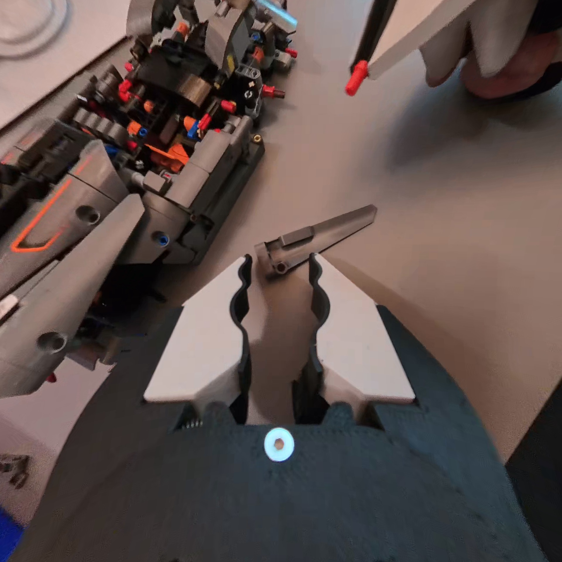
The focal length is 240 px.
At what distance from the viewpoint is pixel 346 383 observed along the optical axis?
0.214 ft

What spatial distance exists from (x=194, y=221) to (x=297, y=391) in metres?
0.127

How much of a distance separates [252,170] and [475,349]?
18.7 centimetres

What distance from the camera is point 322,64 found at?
186 mm

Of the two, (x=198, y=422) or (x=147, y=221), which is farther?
(x=147, y=221)

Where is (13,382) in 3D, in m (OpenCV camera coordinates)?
(-0.103, 0.039, 0.091)

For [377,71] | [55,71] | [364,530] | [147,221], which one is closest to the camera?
[364,530]

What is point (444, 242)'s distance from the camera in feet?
0.505

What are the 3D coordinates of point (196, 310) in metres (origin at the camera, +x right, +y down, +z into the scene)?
(-0.032, 0.011, 0.090)

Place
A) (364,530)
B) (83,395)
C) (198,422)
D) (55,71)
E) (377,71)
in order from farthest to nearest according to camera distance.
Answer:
(55,71), (83,395), (377,71), (198,422), (364,530)

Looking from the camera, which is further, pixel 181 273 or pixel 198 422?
pixel 181 273

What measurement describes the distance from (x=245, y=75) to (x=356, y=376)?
194 mm

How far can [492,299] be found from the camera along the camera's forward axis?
0.145m

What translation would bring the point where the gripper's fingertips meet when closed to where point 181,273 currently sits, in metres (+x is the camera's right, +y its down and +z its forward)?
(-0.071, 0.010, 0.017)

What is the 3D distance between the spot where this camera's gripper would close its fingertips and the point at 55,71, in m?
0.267

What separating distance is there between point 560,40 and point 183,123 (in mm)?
211

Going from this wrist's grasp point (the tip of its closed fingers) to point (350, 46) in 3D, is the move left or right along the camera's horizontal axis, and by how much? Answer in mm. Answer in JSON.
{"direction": "right", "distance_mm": 54}

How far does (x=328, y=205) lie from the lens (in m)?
0.166

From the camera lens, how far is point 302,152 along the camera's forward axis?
0.175m

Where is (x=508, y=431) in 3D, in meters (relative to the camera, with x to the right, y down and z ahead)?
(0.128, 0.085, 0.133)

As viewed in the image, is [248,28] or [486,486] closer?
[486,486]

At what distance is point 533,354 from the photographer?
13.8 cm

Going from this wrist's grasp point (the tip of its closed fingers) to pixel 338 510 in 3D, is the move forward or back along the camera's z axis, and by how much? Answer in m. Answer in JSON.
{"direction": "back", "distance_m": 0.111}

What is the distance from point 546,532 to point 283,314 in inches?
7.19

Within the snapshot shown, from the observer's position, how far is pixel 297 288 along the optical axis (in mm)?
159

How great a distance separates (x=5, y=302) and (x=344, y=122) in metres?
0.220

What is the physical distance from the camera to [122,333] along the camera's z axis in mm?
138
